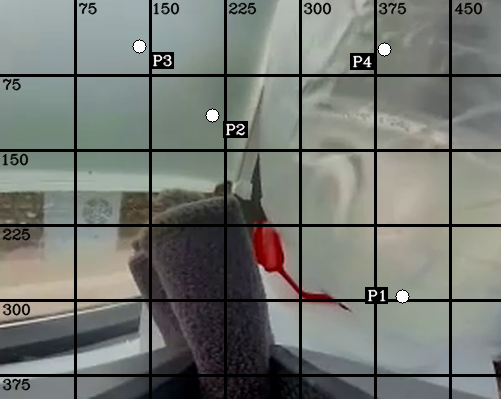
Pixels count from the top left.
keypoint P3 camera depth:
499mm
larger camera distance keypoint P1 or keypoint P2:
Keypoint P2
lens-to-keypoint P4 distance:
111mm
